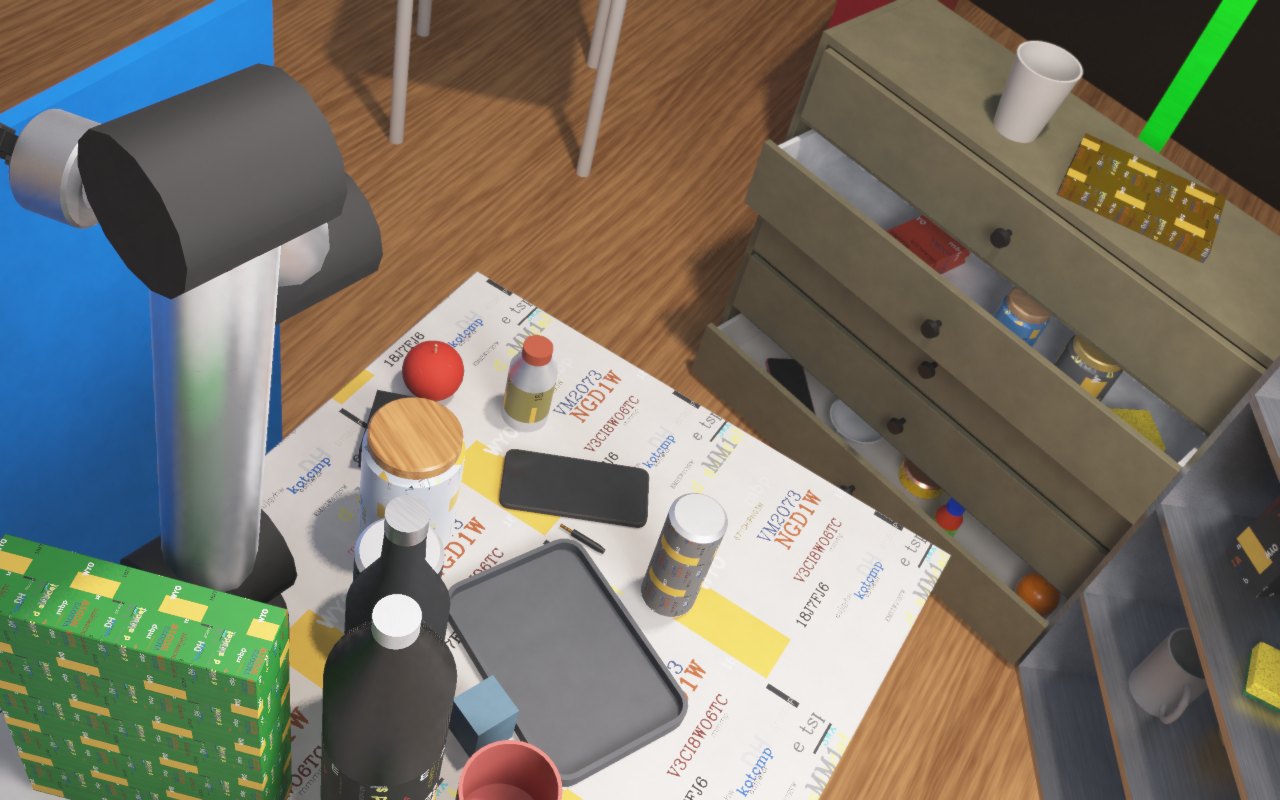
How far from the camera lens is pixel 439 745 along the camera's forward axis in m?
0.88

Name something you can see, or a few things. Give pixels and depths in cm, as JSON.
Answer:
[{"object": "phone", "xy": [575, 488], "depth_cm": 125.2}, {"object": "tray", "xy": [567, 658], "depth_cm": 113.5}]

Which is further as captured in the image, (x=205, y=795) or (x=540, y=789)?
(x=540, y=789)

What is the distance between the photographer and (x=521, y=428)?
1.29 metres

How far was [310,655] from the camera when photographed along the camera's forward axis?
3.580ft

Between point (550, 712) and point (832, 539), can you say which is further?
point (832, 539)

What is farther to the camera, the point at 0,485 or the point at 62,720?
the point at 0,485

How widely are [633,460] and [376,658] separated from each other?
540 mm

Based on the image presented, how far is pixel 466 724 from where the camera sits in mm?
1034

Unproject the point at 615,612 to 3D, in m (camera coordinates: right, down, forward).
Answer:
(-0.023, 0.198, 1.176)

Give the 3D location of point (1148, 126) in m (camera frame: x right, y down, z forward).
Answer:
(0.765, -0.411, 1.900)

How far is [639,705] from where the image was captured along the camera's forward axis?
44.06 inches

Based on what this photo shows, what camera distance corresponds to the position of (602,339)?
229.3 cm

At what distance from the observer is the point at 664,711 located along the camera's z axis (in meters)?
1.12

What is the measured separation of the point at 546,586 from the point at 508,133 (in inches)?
63.88

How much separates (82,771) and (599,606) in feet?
1.49

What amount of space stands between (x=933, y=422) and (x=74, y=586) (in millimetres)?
1438

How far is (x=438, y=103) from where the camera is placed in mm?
2636
